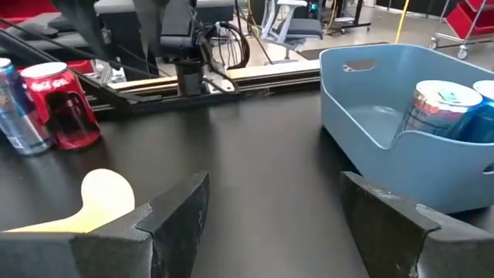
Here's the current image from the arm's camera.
1. Suppose the blue can @ (479,130) and the red soda can @ (55,92) traded spots. Would the blue can @ (479,130) then be farther from the camera than the red soda can @ (55,92)?
yes
2. Which side of the red soda can @ (55,92), right or left as the camera sees it, would you poke so that it slides closer to the blue can @ (479,130)?
left
3. If a person has spotted the blue can @ (479,130), is looking rightward in the picture the right advice for finding the red soda can @ (55,92)?
no
